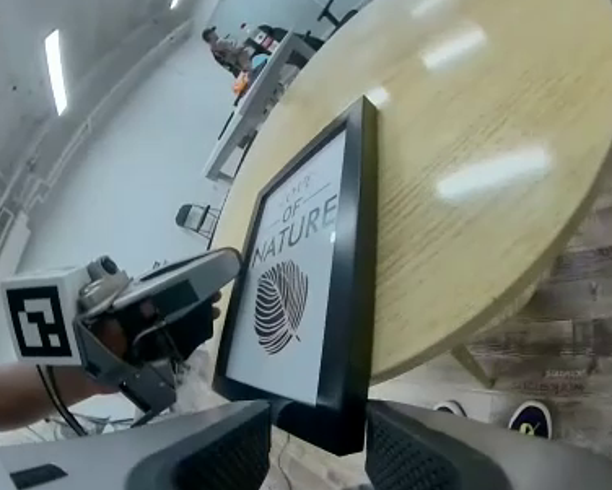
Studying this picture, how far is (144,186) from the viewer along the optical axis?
13.120ft

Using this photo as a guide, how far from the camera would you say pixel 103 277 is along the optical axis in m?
0.178

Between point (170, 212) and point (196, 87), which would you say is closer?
point (170, 212)

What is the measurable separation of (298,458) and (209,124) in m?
5.727

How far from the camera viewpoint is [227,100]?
5245 mm

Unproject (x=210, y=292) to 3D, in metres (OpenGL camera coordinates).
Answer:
(-0.077, -0.037, -0.189)

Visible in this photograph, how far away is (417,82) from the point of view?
5.65 inches

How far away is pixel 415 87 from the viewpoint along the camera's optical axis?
0.143 metres

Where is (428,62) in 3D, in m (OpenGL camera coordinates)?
(0.081, 0.128, -0.141)

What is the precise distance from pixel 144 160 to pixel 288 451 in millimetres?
4961

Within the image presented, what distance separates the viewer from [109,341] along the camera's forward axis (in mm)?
154

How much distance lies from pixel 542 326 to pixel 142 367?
90.3cm

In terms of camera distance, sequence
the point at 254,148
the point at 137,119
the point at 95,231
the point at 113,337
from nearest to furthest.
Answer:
1. the point at 113,337
2. the point at 254,148
3. the point at 95,231
4. the point at 137,119

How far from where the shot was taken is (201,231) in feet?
14.412

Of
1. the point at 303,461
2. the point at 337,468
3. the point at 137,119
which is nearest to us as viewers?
the point at 337,468

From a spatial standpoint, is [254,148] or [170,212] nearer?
[254,148]

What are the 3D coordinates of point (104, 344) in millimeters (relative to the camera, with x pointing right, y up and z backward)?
(-156, -71, -150)

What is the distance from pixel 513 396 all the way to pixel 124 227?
193.99 inches

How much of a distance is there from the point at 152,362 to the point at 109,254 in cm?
451.4

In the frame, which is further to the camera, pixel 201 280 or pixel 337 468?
pixel 337 468

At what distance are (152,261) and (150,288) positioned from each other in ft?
14.690

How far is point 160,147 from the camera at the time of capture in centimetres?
426.4

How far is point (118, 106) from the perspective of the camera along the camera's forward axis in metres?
3.870
